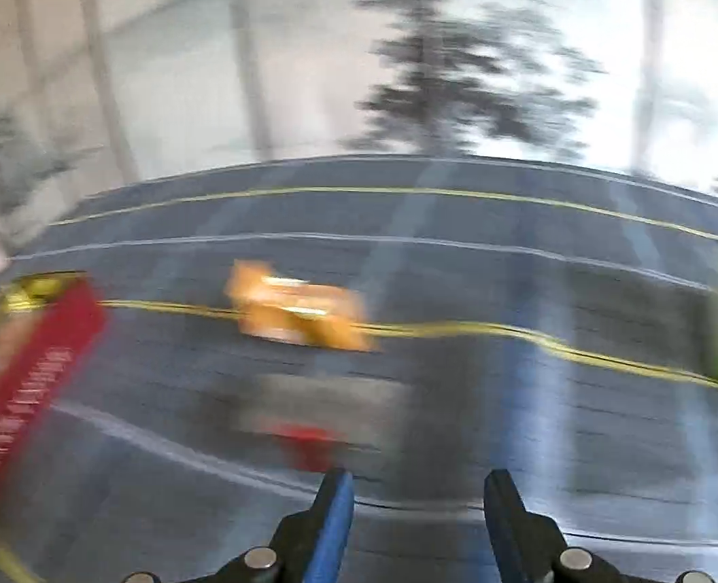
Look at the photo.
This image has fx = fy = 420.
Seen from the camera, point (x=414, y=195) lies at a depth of 42.1 cm.
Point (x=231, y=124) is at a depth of 109.3 cm.
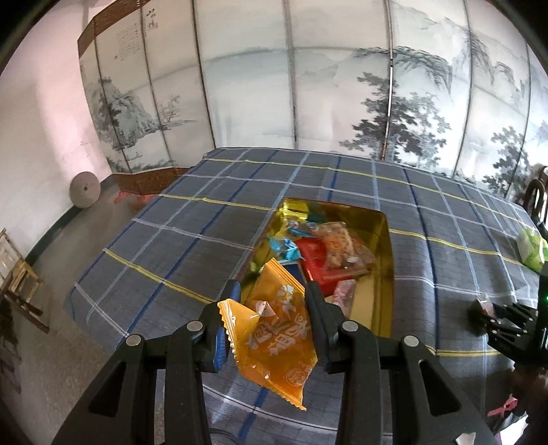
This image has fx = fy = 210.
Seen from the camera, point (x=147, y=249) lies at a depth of 35.6 cm.
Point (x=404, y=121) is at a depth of 78.6 cm.
